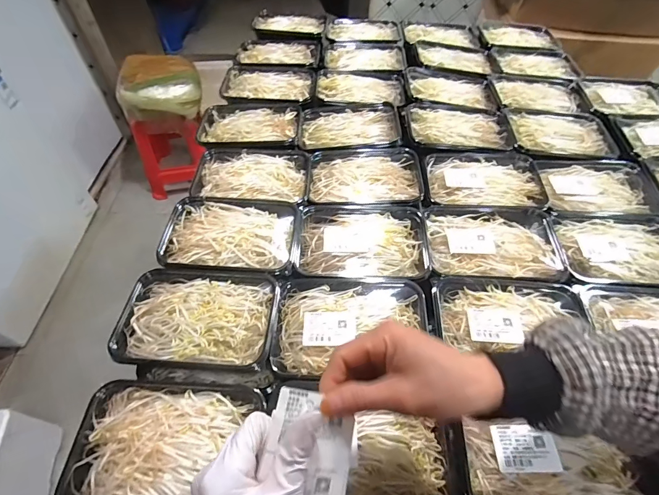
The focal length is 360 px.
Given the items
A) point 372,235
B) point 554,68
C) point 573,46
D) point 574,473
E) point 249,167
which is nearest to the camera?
point 574,473

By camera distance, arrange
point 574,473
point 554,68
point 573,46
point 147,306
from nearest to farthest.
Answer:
point 574,473, point 147,306, point 554,68, point 573,46

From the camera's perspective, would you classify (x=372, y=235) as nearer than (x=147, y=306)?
No

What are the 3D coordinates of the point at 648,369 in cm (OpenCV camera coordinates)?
(22.4, 8.6, 25.2)

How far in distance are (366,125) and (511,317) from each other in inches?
15.72

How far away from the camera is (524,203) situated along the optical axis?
0.570 metres

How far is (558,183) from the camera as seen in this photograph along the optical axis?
1.978ft

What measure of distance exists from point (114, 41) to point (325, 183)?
7.428 ft

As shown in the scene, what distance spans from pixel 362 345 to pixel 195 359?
23.3 centimetres

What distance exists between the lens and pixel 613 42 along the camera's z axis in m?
1.965

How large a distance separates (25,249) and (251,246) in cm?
170.7

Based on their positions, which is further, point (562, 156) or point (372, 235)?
point (562, 156)

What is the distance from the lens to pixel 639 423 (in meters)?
0.255

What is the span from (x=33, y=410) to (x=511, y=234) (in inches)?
75.81

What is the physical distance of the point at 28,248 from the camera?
1.633m

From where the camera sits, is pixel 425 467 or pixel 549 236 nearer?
pixel 425 467

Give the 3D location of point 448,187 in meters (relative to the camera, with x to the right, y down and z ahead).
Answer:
(0.191, -0.096, 0.572)

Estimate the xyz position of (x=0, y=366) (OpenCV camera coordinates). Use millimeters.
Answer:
(-1435, 517, 1553)

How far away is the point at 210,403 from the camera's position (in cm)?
37.3

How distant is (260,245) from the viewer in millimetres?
486

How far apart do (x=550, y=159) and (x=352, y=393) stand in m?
0.597

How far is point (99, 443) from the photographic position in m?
0.361

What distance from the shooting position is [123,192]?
2240 millimetres
